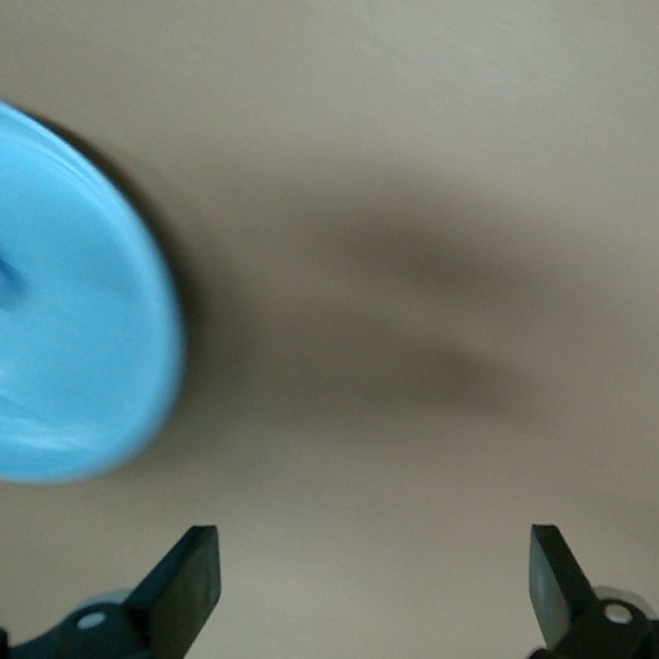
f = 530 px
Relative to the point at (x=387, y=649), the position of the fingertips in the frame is higher.
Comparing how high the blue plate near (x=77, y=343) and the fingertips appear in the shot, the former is higher.
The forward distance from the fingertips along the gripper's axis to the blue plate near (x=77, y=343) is 11.7 cm.
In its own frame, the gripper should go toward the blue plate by 16.4 cm to the left and 4.8 cm up.
